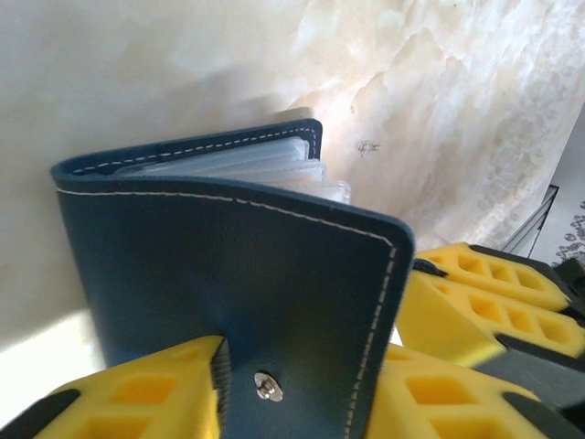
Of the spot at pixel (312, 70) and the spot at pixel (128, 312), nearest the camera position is the spot at pixel (128, 312).
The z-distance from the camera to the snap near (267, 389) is 0.080 m.
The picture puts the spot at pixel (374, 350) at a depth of 0.063 m.
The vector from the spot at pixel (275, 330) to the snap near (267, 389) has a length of 0.017 m.
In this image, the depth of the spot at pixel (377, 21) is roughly 0.129 m.
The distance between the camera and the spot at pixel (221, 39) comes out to 0.093 m.
